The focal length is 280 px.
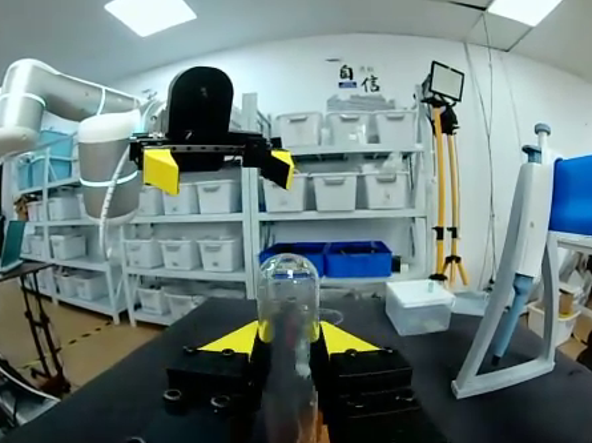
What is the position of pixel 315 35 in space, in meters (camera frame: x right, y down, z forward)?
(0.196, -1.778, 2.253)

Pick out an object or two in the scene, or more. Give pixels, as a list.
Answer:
- clear test tube [289, 298]

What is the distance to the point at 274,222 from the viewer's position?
7.797 feet

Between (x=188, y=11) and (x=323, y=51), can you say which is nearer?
(x=188, y=11)

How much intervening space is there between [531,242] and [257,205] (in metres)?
1.74

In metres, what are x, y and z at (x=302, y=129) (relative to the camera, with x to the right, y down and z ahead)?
(0.044, -0.599, 1.768)

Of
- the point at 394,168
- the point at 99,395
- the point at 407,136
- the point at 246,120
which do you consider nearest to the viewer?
the point at 99,395

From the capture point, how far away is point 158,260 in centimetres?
208.7

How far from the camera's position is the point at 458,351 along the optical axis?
34.6cm

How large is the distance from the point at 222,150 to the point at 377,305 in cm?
49.3

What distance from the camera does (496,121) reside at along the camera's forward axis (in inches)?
80.24

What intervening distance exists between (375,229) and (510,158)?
1530 millimetres

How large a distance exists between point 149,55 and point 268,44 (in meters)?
1.26

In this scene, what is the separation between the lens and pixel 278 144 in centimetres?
203.3

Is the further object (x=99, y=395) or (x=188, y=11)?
(x=188, y=11)

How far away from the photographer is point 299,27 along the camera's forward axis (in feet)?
6.95

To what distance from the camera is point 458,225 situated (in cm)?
178.5

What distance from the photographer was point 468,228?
2120mm
